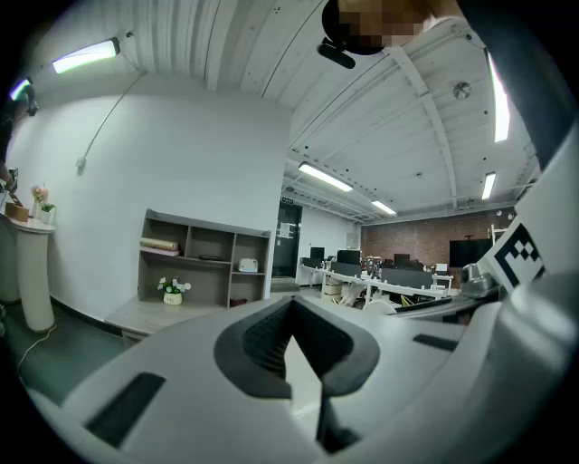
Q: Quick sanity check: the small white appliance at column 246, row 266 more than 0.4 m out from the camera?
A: yes
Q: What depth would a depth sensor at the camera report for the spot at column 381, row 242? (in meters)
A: 4.45
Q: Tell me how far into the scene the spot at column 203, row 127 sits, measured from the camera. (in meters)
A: 0.85
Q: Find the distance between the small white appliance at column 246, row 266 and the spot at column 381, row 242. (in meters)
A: 5.11
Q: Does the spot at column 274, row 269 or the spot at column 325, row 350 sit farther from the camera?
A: spot at column 274, row 269
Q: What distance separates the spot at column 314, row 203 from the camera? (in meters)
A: 4.18
